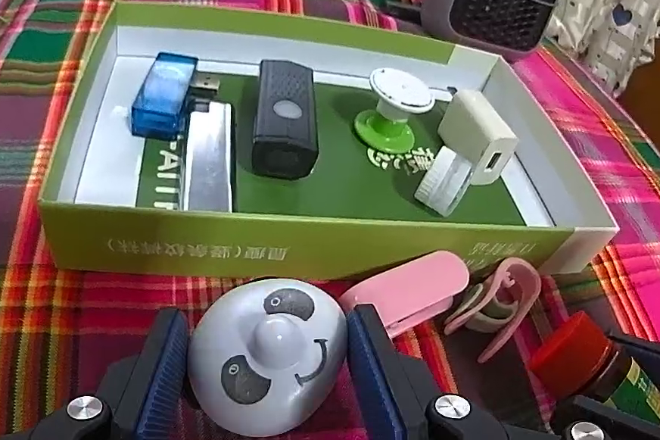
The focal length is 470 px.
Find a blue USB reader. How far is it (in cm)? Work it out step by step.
Position in the image: (163, 94)
Endpoints: (137, 92), (190, 100)
Size in pixels = sqrt((190 - 137)^2 + (100 - 92)^2) = 54 px
Physical size: about 2.5 cm
Depth = focal length * physical size / size in pixels = 470 * 2.5 / 54 = 21.8 cm
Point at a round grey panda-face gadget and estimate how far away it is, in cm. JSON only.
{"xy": [268, 356], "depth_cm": 10.5}
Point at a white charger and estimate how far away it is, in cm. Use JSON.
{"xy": [477, 138], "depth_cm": 21.2}
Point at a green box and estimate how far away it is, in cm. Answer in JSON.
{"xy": [309, 248], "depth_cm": 15.4}
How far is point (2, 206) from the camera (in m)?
0.170
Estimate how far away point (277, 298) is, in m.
0.118
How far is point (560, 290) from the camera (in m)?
0.188
